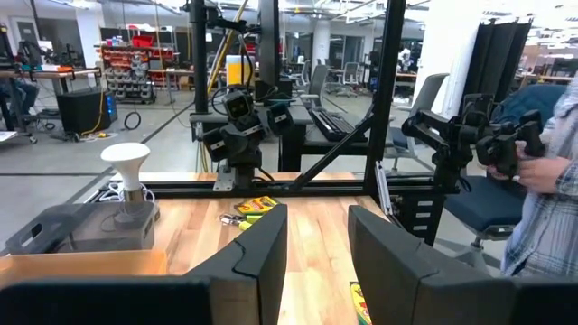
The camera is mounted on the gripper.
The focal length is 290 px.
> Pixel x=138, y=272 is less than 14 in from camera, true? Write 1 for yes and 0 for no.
0
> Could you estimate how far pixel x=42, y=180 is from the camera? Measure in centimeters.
286.0
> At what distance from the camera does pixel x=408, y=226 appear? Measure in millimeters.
879
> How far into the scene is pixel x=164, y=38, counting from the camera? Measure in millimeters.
4662
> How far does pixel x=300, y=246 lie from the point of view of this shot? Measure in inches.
23.7
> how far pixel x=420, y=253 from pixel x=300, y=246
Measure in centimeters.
55.3
